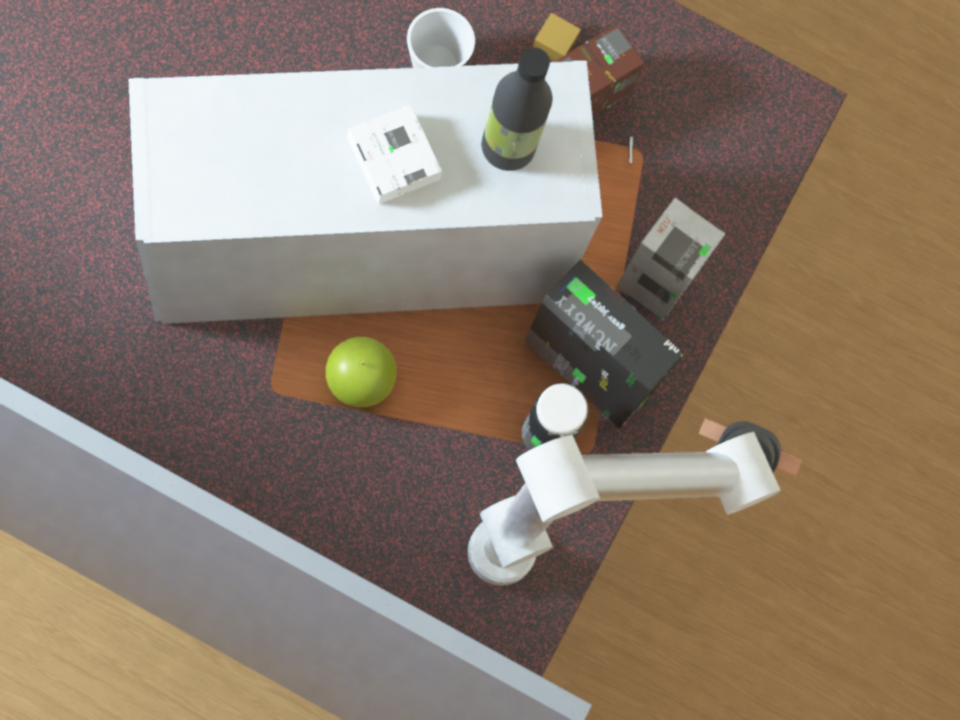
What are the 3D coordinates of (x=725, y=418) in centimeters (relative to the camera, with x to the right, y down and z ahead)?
(40.3, 9.6, 322.9)

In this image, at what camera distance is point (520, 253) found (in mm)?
2215

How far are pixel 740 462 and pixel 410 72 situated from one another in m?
0.556

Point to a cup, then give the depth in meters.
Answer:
[440, 39], 2.484 meters

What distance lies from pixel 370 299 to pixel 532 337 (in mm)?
202

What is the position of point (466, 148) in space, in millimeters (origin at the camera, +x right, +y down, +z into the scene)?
(-15, -228, 2124)

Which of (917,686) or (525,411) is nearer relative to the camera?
(525,411)

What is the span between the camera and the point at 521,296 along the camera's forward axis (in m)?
2.392

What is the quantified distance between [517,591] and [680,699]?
0.856 m

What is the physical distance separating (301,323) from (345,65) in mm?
342

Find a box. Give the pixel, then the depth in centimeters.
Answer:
(669, 259), 226.6 centimeters

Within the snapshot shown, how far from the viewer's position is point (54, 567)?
3.065m

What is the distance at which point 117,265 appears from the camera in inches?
94.12

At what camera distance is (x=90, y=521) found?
228.5 cm

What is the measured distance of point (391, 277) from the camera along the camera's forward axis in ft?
7.435

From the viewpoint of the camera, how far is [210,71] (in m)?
2.463

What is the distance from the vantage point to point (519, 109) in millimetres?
1971

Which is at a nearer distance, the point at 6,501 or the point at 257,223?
the point at 257,223
